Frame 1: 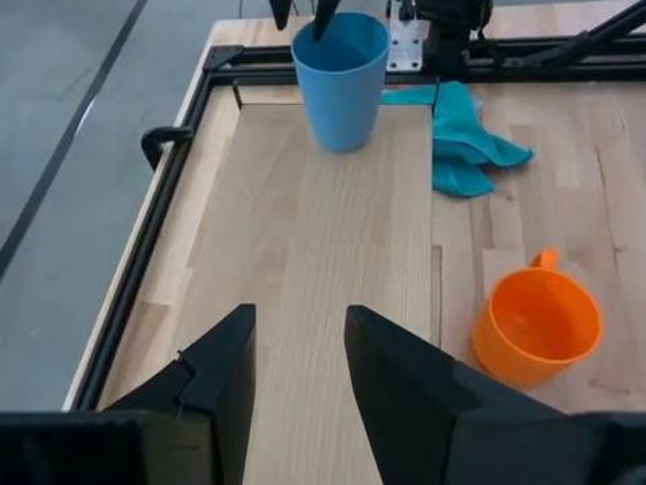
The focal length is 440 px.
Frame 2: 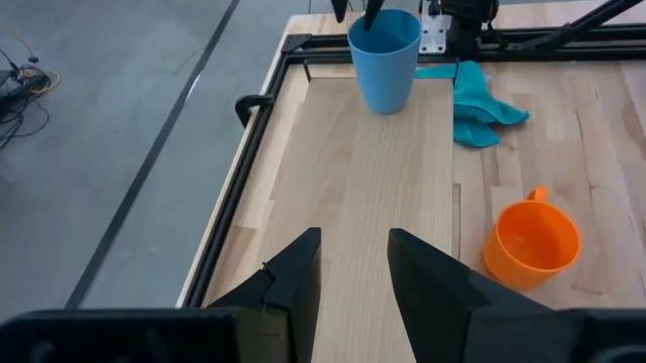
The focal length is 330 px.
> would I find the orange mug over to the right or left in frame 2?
right
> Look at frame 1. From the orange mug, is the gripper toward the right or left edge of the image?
left
